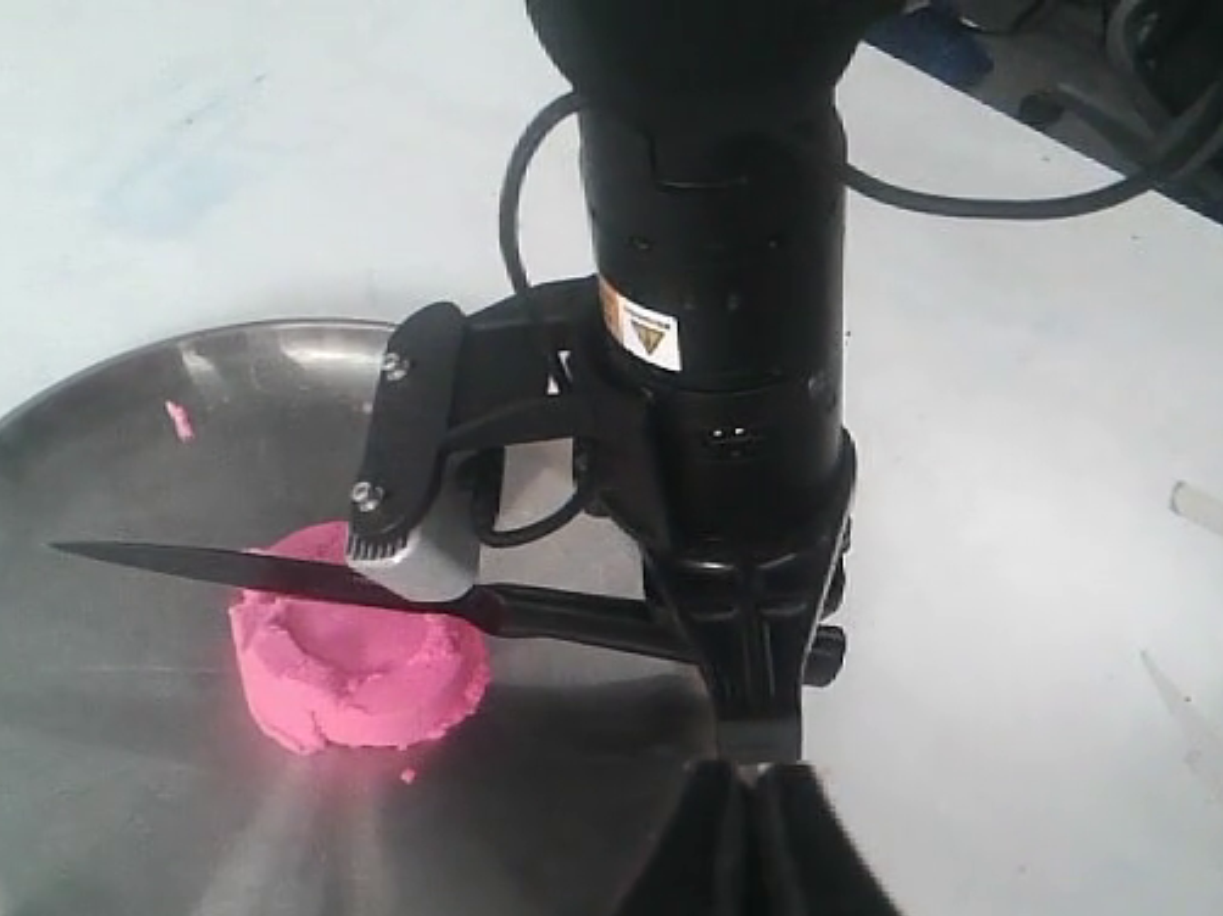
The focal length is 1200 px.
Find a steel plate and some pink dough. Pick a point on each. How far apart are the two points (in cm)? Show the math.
Steel plate: pixel (105, 853), depth ≈ 32.8 cm
Pink dough: pixel (361, 666), depth ≈ 34.7 cm
Gap in the image plane ≈ 7.9 cm
Depth gap = 34.7 − 32.8 = 1.9 cm
Distance = √(gap in the image plane² + depth gap²) = √(7.9² + 1.9²) = 8.1 cm
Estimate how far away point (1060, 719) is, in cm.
44.4
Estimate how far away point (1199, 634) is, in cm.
48.8
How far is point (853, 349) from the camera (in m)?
0.53
